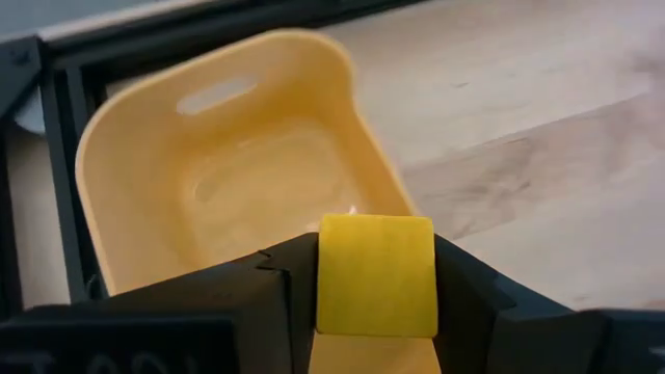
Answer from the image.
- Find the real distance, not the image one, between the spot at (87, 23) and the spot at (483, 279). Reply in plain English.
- The real-world distance between the spot at (87, 23) and the spot at (483, 279) is approximately 8.6 inches.
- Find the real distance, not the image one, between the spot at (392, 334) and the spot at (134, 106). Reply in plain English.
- The real-world distance between the spot at (392, 334) and the spot at (134, 106) is approximately 4.6 inches.
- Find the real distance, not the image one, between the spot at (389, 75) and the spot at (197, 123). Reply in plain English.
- The real-world distance between the spot at (389, 75) and the spot at (197, 123) is approximately 4.2 inches.
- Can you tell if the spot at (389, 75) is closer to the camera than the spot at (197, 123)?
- no
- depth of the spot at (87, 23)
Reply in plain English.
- The camera sees the spot at (87, 23) at a depth of 6.9 inches.
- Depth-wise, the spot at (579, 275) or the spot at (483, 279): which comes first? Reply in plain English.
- Between the spot at (579, 275) and the spot at (483, 279), the one more in the foreground is the spot at (483, 279).
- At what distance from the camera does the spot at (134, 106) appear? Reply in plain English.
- By my estimate, the spot at (134, 106) is 4.8 inches from the camera.
